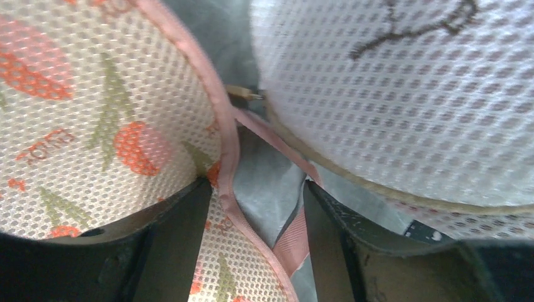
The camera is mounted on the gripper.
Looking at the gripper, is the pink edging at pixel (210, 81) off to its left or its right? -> Left.
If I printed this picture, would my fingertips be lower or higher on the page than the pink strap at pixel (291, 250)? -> Higher.
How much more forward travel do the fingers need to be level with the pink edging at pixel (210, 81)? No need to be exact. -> 2 cm.
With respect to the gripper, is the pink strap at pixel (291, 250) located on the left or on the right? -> Right.
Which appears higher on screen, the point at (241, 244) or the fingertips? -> The fingertips.
